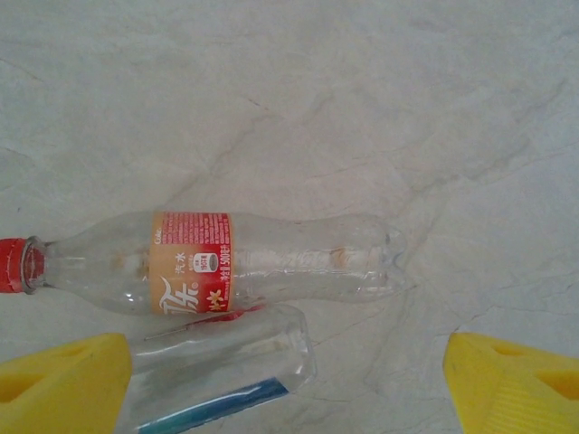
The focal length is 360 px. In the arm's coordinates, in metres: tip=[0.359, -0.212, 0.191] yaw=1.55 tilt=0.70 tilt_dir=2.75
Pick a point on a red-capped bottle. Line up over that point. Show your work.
Red-capped bottle: pixel (227, 263)
Spot straight below the gripper: (223, 316)
Error right in the picture: about -0.001 m
Error up in the picture: about 0.030 m
Picture right, in the arm's axes = (cos(yaw), sin(yaw)) = (cos(1.55), sin(1.55)) = (0.021, 1.000)
Picture up, in the arm's axes = (-sin(yaw), cos(yaw)) = (-1.000, 0.021)
Move = error right * picture right + error up * picture up = -0.001 * (0.021, 1.000) + 0.030 * (-1.000, 0.021) = (-0.030, 0.000) m
Target = tip + move = (0.359, -0.212) + (-0.030, 0.000) = (0.329, -0.212) m
Length of the move = sqrt((-0.030)^2 + 0.000^2) = 0.030 m
Lined up before the move (within 0.02 m)? 0.030 >= 0.02, so no
